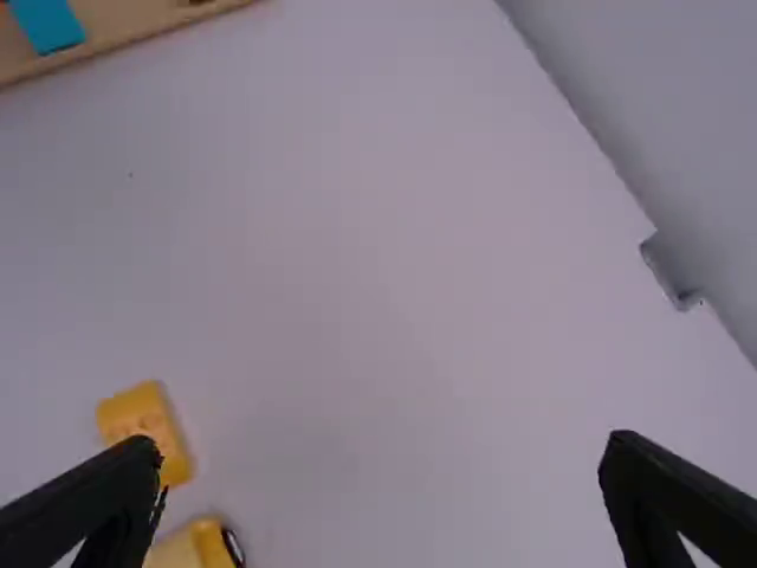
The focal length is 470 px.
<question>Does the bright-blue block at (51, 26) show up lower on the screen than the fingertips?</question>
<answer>No</answer>
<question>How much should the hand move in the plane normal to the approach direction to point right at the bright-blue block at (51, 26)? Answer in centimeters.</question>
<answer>Left: 21.1 centimeters / up: 9.5 centimeters</answer>
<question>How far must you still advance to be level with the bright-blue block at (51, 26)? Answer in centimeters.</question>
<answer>26.6 centimeters</answer>
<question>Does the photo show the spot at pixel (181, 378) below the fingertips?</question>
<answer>No</answer>
